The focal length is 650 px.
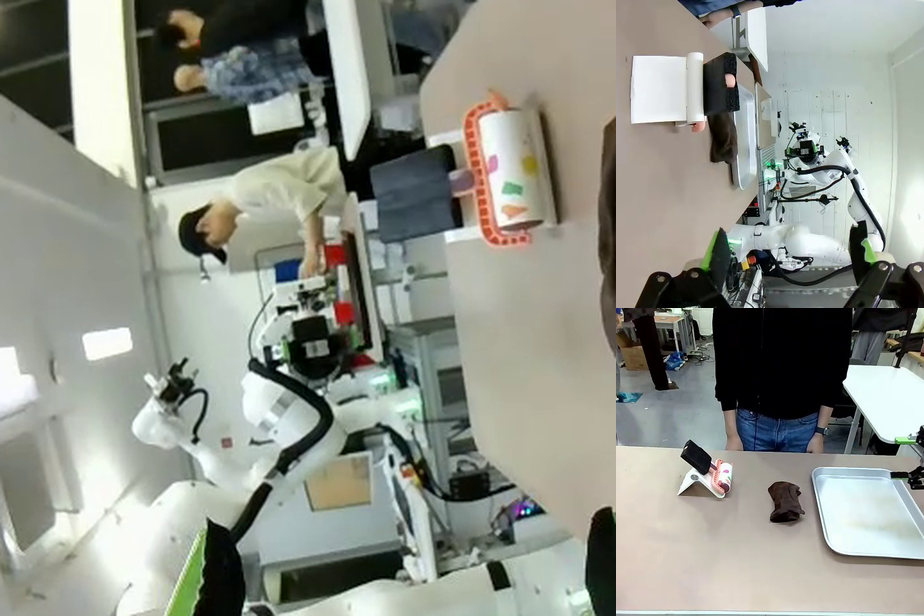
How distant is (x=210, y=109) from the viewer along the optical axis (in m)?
5.193

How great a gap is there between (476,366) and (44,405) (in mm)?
2829

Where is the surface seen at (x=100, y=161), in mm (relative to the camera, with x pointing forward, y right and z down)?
(5004, -1672, -1168)

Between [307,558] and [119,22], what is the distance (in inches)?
187.83

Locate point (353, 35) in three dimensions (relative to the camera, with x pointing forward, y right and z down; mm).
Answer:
(1838, 120, -816)

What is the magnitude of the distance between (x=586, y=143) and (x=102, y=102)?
5175 mm

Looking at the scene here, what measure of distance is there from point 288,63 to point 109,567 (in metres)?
3.267

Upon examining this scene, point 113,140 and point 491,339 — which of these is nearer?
point 491,339

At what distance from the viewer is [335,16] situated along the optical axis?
1997 millimetres

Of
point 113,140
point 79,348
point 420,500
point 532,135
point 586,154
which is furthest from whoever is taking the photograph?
point 113,140

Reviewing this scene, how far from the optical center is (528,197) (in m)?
0.544

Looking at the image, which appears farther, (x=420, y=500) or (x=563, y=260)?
(x=420, y=500)

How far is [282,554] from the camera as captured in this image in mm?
5344

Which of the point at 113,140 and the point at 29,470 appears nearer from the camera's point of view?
the point at 29,470

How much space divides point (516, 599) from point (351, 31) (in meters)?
1.605

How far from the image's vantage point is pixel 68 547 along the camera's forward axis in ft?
9.912

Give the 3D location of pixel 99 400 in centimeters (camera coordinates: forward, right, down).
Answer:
(402.1, -134.2, 57.3)

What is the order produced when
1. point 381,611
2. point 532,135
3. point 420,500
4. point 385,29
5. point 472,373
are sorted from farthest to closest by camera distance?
point 420,500 > point 385,29 > point 472,373 > point 381,611 > point 532,135

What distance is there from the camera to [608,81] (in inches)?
16.59

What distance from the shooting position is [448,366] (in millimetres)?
2373

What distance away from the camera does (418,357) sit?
2347 millimetres

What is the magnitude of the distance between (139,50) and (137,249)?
1692 mm

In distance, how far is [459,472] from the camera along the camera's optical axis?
2.328 m
